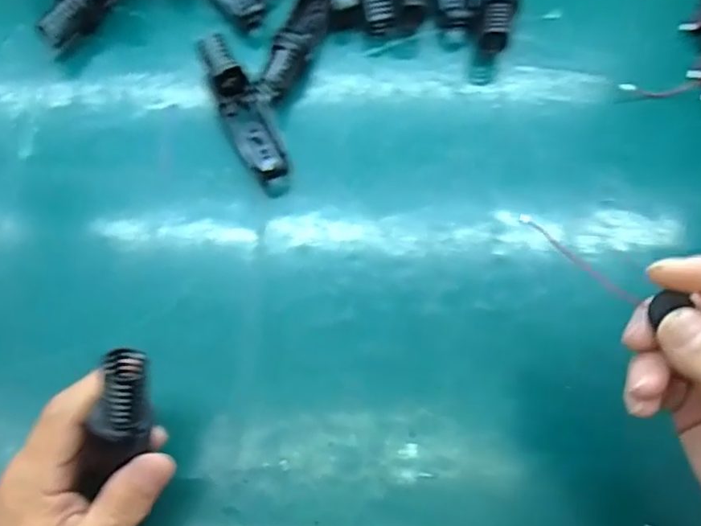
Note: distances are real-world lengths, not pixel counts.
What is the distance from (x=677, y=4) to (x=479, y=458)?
0.395 meters

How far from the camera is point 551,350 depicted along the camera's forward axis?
405mm

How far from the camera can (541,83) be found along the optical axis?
1.570 ft

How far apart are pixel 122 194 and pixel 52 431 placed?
7.73 inches

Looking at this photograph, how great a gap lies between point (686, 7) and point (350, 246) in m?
0.338

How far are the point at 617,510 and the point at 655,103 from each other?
0.959 feet

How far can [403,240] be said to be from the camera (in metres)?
0.418

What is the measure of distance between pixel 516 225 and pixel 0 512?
1.193ft

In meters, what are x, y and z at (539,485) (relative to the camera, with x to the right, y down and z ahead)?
(0.116, 0.138, 0.370)

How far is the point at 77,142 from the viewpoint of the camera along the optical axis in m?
0.427

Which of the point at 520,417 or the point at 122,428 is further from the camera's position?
the point at 520,417

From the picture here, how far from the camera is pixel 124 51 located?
47.6 centimetres

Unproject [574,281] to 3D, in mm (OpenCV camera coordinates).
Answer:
(152, 14, 427)

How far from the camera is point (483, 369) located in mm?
395

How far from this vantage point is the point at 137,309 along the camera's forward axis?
38.6 cm

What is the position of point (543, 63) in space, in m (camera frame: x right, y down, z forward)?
(0.146, -0.152, 0.492)

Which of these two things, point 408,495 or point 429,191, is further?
point 429,191

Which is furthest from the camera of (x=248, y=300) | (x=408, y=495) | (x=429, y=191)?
(x=429, y=191)

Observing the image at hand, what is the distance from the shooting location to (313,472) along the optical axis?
0.352 meters

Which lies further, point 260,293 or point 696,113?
point 696,113

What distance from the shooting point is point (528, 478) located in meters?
0.370

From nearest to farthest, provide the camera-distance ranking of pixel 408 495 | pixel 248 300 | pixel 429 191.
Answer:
pixel 408 495 < pixel 248 300 < pixel 429 191

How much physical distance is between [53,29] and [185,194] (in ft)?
0.544
